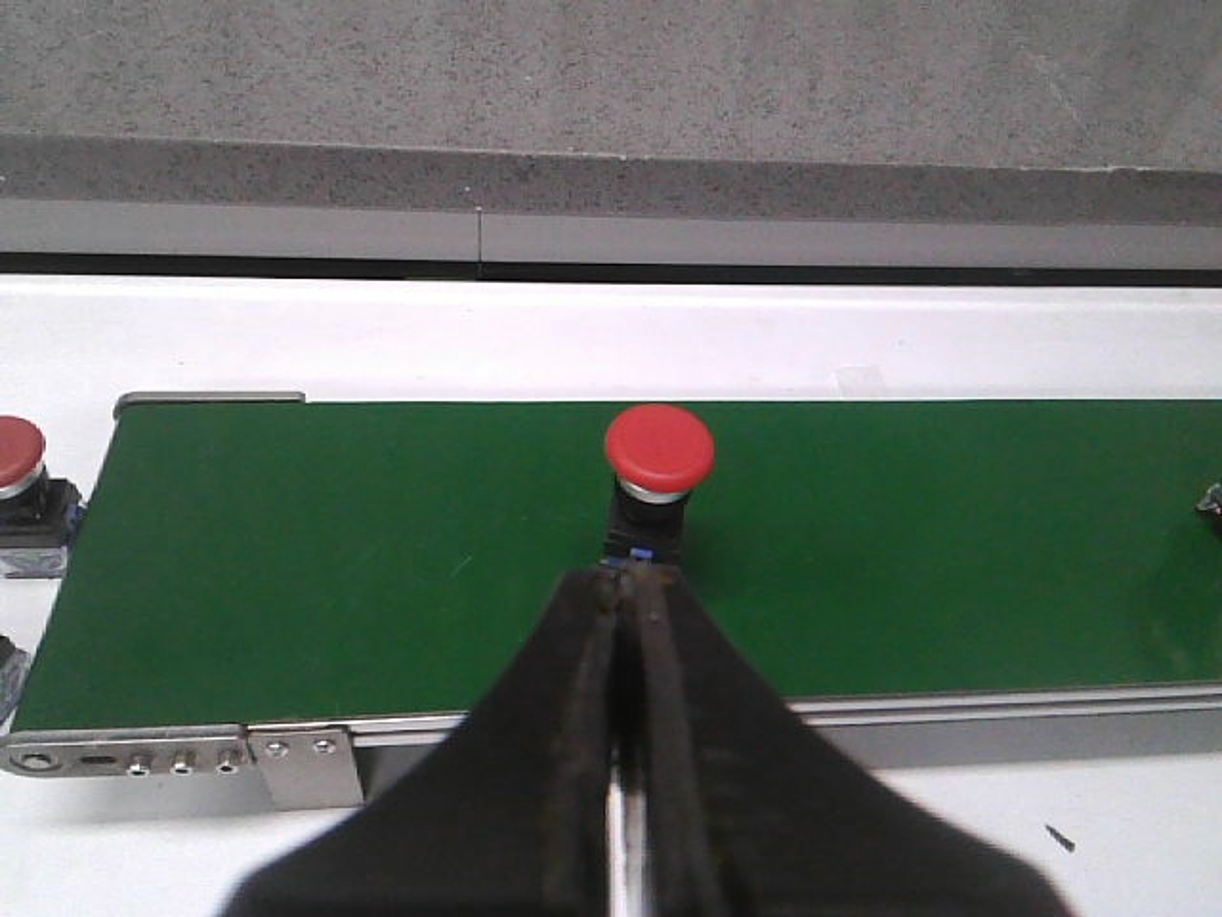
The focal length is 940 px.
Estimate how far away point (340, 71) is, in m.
0.55
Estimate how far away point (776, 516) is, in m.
0.40
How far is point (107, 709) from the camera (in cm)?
31.7
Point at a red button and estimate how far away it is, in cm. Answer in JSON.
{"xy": [659, 447], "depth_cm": 33.8}
